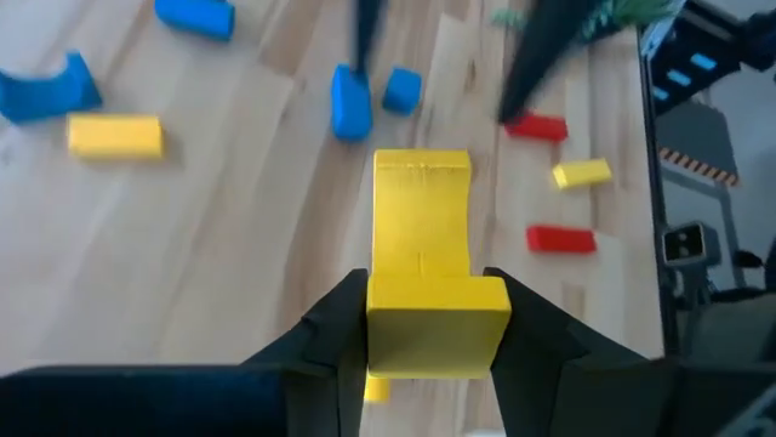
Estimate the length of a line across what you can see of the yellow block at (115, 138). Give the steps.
Physical size: about 3.3 cm
Endpoints: (115, 115), (115, 157)
Size in the image = 157 - 115 = 42 px
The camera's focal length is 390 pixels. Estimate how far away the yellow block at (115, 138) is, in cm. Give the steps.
Distance = focal length * physical size / size in the image = 390 * 3.3 / 42 = 30.6 cm
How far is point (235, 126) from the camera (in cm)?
34.8
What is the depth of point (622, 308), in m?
0.42
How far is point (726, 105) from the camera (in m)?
2.43
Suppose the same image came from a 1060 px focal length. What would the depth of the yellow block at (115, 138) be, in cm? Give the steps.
Distance = focal length * physical size / size in the image = 1060 * 3.3 / 42 = 83.3 cm
